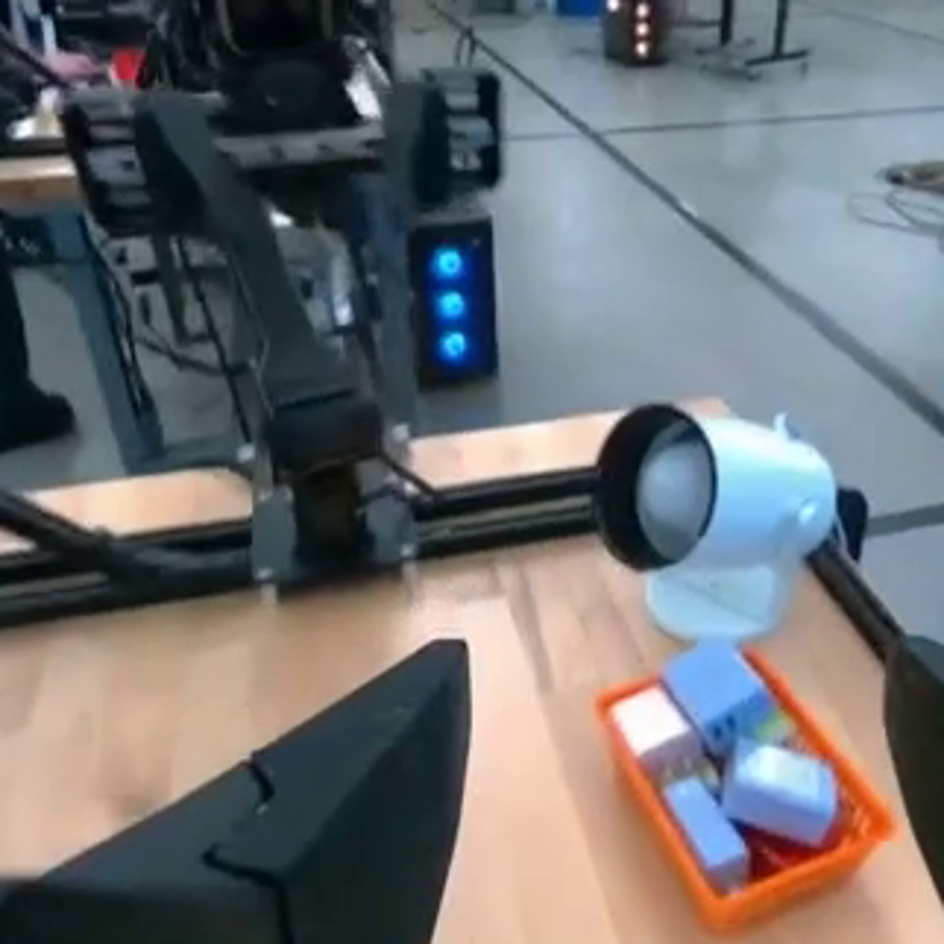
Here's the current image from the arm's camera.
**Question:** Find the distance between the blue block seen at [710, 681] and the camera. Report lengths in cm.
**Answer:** 55.0

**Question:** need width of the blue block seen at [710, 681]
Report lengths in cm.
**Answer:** 4.5

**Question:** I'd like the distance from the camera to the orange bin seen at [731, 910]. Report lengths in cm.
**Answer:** 48.0

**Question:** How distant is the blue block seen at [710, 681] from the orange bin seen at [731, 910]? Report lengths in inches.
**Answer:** 4.9

